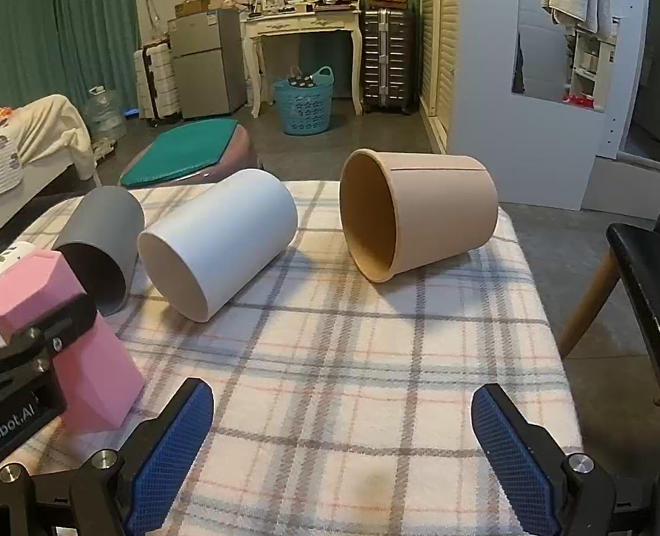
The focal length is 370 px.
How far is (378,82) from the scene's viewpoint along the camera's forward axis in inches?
84.16

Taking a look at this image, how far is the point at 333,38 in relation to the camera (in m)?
2.171

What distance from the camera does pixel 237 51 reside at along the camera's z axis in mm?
2351

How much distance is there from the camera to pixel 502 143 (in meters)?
1.192

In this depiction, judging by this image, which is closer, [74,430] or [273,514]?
[273,514]

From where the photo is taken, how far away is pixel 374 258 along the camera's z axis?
27.5cm

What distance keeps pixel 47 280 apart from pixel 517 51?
1350 mm

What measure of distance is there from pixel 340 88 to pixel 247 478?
2636mm

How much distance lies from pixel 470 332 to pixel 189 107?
9.236 ft

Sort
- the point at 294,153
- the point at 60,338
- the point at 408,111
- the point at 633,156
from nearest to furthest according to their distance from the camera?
the point at 60,338, the point at 633,156, the point at 294,153, the point at 408,111

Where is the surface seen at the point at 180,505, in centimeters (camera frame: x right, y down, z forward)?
(-7.4, 11.4, 14.3)

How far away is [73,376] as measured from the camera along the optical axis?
0.149 meters

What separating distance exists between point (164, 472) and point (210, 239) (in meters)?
0.155

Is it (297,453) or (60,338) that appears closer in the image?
(60,338)

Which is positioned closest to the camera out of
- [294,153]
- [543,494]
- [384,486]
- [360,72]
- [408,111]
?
[543,494]

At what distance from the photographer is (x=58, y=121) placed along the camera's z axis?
122.4cm

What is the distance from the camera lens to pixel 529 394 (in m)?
0.177

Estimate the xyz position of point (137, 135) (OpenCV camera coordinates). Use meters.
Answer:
(-1.485, -1.033, 2.455)

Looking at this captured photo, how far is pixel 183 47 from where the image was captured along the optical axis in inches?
84.08

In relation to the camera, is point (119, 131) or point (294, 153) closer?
point (294, 153)

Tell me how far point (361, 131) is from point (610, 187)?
4.456 feet

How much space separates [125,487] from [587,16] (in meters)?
1.398

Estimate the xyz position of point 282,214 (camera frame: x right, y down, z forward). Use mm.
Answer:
(-33, -37, 255)
